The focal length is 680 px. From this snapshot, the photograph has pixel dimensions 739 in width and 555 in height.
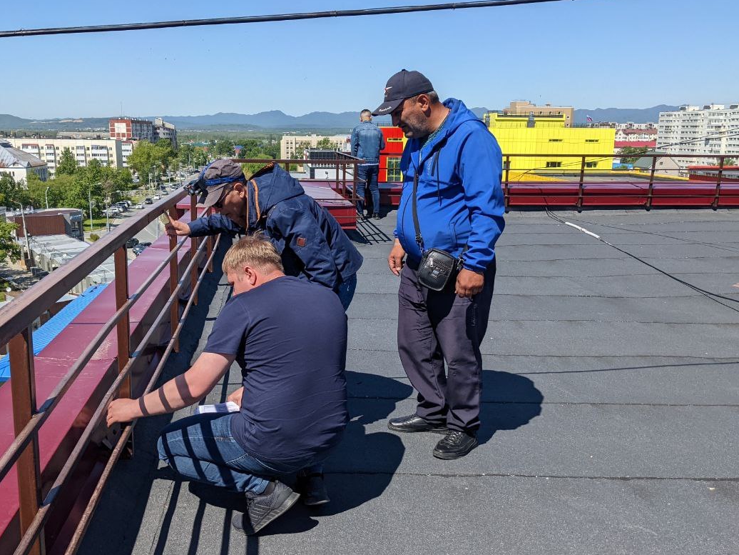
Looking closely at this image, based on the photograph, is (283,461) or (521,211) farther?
(521,211)

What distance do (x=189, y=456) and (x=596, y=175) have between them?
1705cm

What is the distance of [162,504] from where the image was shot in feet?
9.45

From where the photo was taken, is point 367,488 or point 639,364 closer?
point 367,488

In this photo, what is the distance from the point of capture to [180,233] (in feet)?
13.5

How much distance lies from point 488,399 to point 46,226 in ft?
275

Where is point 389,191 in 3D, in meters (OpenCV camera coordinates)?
(0.35, -1.55, 12.28)

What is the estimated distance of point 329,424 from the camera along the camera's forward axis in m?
2.68

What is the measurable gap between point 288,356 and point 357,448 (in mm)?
1172

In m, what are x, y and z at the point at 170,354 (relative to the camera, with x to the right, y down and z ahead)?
(-1.33, 0.51, 4.48)

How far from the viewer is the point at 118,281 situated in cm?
287

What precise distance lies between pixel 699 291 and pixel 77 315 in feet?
20.4

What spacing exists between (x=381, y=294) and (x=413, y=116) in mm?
3804

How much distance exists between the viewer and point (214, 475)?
9.01 feet

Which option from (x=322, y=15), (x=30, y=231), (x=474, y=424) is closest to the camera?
(x=474, y=424)

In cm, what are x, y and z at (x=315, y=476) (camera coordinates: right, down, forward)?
(-23, 85, 288)

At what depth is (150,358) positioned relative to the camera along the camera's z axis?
13.4 ft

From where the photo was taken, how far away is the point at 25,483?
1824 millimetres

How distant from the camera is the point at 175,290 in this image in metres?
4.20

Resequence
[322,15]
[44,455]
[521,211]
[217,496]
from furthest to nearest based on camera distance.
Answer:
[521,211] → [322,15] → [217,496] → [44,455]

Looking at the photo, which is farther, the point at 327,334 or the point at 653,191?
the point at 653,191

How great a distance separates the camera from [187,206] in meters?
8.34

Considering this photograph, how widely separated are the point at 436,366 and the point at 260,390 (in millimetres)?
1352
